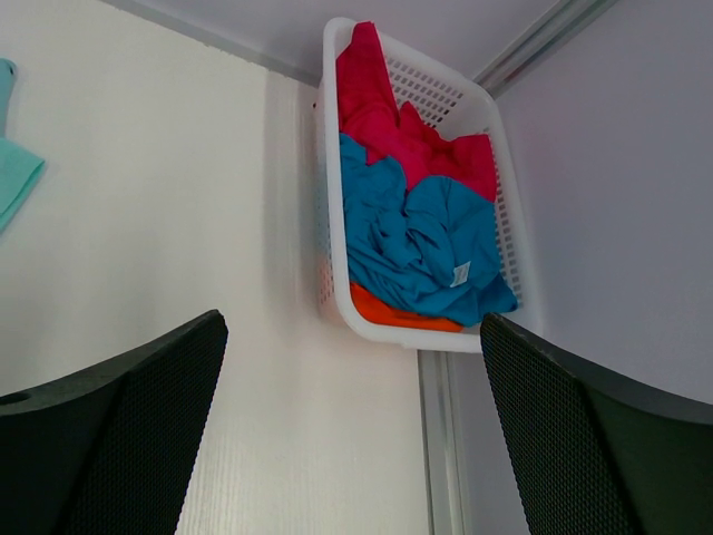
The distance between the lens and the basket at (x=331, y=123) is 16 in.
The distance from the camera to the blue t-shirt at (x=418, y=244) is 18 in.
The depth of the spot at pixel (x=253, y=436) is 15 in.
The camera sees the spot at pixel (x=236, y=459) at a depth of 14 in.
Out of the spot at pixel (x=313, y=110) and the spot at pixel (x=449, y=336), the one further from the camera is the spot at pixel (x=313, y=110).
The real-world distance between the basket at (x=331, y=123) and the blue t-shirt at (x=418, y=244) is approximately 6 in.
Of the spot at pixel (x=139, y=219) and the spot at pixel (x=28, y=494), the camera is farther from the spot at pixel (x=139, y=219).
